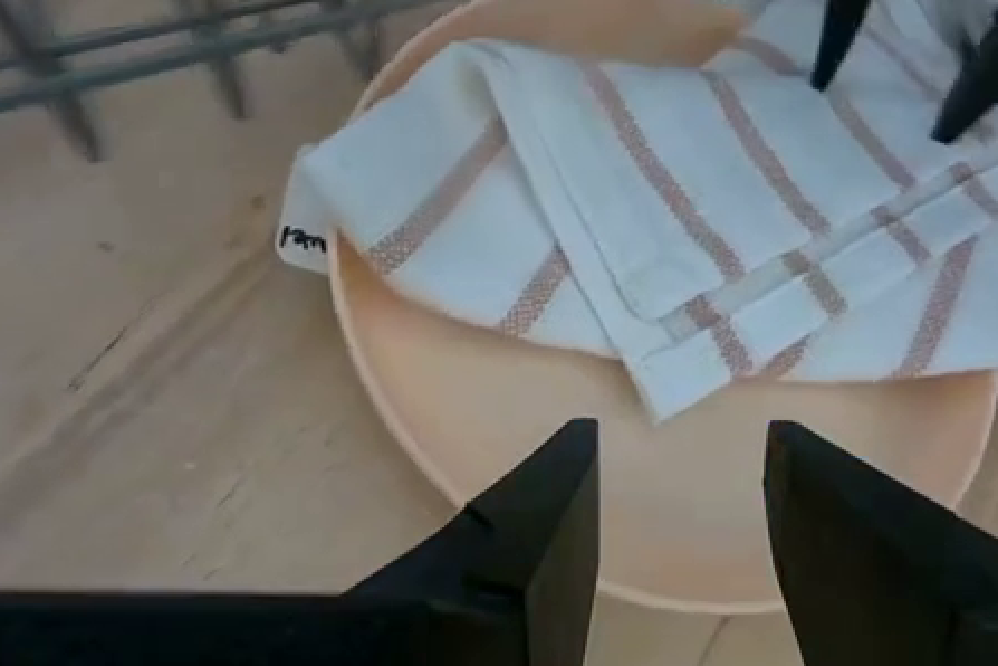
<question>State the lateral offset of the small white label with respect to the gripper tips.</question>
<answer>8.8 centimeters to the left, roughly.</answer>
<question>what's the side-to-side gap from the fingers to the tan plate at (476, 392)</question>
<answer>About 4.3 centimeters to the left.</answer>
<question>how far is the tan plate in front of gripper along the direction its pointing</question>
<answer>Approximately 8.8 centimeters.</answer>
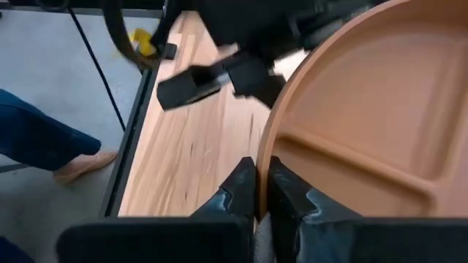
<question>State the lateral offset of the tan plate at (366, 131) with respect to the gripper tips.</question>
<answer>5.9 centimeters to the right, roughly.</answer>
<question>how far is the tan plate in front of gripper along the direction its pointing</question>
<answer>Approximately 1.9 centimeters.</answer>
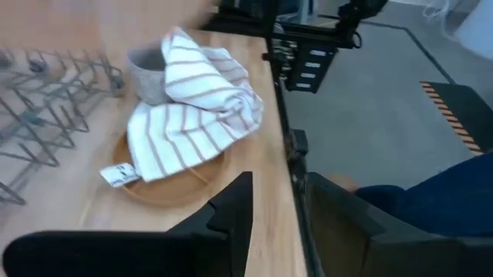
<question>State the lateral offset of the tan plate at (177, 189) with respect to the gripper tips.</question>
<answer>12.4 centimeters to the left, roughly.</answer>
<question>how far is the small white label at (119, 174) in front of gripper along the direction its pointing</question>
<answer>Approximately 23.7 centimeters.</answer>
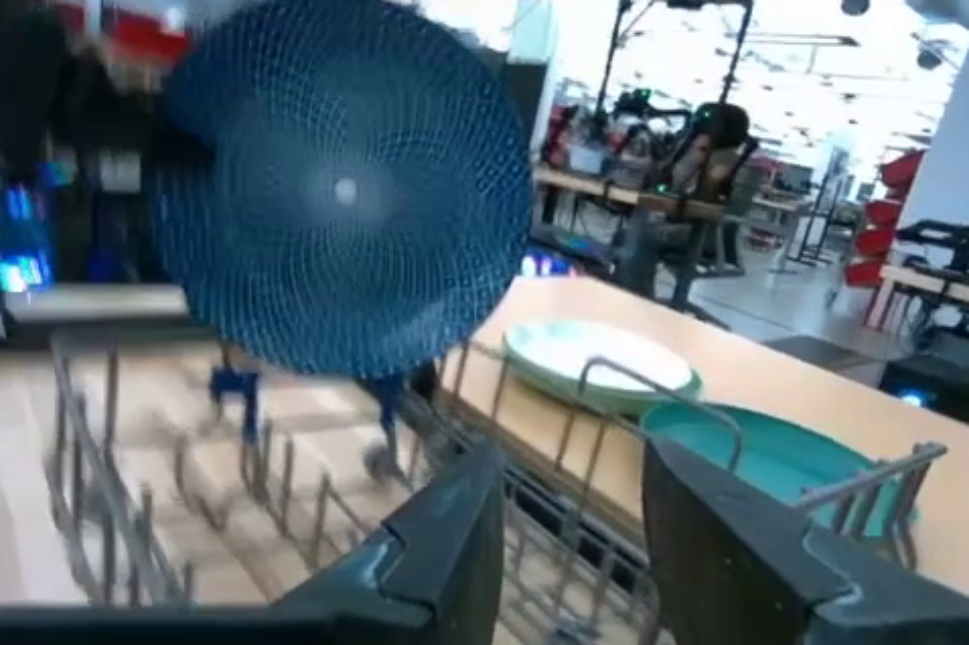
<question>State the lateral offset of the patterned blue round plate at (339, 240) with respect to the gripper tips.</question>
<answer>11.2 centimeters to the left, roughly.</answer>
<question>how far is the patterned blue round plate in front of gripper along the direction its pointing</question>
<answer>Approximately 29.9 centimeters.</answer>
